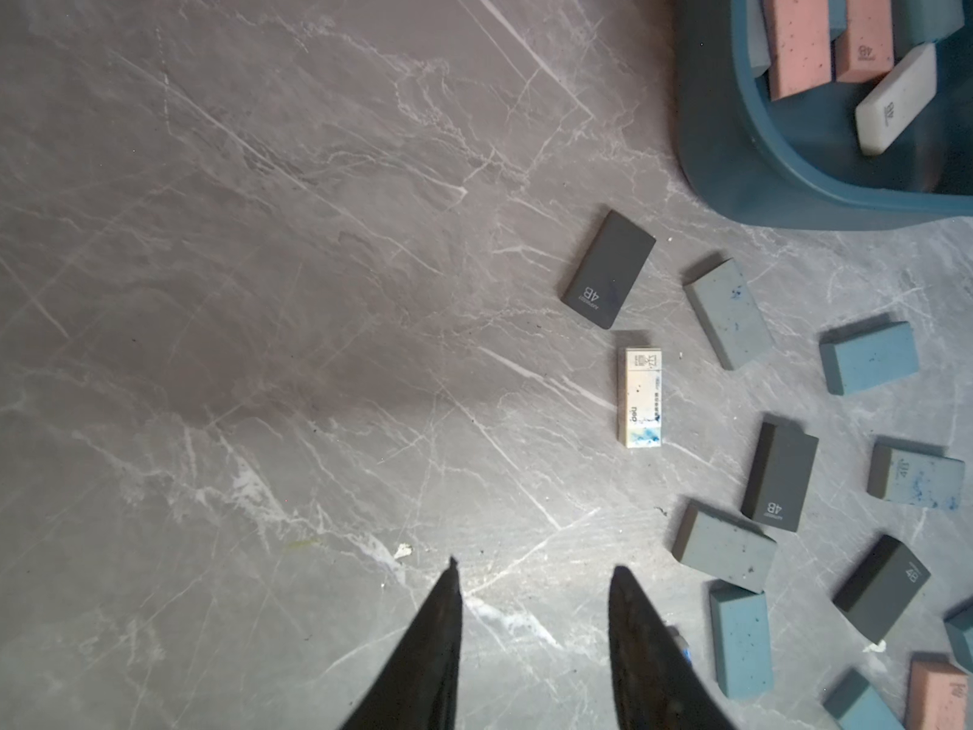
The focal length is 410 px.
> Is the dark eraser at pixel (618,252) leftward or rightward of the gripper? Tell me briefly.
Right, I think.
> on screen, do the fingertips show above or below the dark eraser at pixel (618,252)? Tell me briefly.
The fingertips appear below the dark eraser at pixel (618,252) in the 2D image.
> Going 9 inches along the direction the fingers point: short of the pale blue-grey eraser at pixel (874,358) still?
no
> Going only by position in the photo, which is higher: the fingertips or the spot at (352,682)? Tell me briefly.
The fingertips are higher in the photo.
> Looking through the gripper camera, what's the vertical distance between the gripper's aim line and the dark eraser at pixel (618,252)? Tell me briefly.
Should be 1.8 inches up.
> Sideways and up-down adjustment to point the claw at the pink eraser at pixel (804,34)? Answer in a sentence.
Move 4.8 inches to the right and 5.0 inches up to align with the pink eraser at pixel (804,34).
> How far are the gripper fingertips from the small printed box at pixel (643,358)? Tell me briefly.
4.4 inches.
